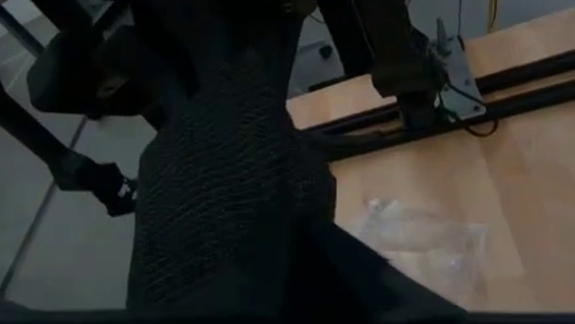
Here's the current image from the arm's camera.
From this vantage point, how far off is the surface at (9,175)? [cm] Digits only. 293.8
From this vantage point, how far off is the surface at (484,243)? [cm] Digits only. 51.2
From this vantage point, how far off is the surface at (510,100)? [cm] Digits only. 60.0
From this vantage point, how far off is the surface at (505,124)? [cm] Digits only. 59.6
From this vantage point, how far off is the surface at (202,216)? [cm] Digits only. 10.5
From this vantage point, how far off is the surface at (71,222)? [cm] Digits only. 225.4
